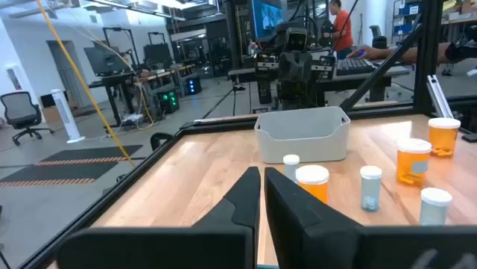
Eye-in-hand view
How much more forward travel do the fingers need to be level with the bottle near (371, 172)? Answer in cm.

The axial distance from the jaws to the bottle near (371, 172) is 19.4 cm.

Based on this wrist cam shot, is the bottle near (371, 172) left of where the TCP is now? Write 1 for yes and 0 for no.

0

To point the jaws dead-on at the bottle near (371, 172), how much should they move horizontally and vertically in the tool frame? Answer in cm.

The sideways and vertical offset from the gripper's axis to the bottle near (371, 172) is 16.7 cm right and 10.1 cm down.

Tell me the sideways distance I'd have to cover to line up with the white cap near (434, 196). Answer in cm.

The left/right displacement of the white cap near (434, 196) relative to the tool tip is 20.2 cm right.

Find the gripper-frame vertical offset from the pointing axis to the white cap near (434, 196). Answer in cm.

For the arm to point straight at the white cap near (434, 196), its up/down shift in the gripper's own frame is 9.5 cm down.

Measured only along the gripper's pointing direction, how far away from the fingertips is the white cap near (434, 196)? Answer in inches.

The along-axis distance from the fingertips to the white cap near (434, 196) works out to 5.0 in.

